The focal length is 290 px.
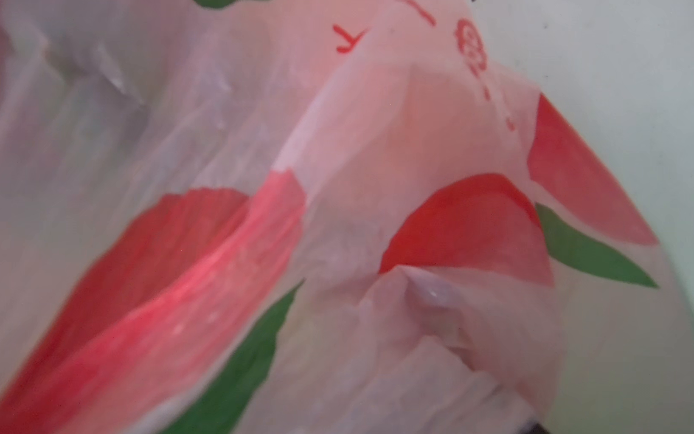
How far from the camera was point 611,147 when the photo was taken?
19.4 centimetres

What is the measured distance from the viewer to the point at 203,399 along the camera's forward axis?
0.309ft

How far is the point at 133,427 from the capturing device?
0.329ft

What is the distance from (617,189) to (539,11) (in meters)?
0.12

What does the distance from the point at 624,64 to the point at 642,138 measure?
0.151 ft

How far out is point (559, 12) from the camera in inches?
7.28

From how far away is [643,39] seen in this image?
19.7cm

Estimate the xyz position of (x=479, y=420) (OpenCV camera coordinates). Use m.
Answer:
(0.036, 0.052, 0.078)

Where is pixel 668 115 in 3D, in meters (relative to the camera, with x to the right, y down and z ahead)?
(0.215, -0.062, 0.202)

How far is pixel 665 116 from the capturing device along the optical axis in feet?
0.66

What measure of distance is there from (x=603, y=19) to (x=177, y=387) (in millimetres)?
300

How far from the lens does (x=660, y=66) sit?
200 millimetres

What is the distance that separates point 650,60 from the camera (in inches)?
7.81

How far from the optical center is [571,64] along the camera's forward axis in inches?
7.37

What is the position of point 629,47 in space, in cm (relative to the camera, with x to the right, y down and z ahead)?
(18.1, -10.1, 19.5)
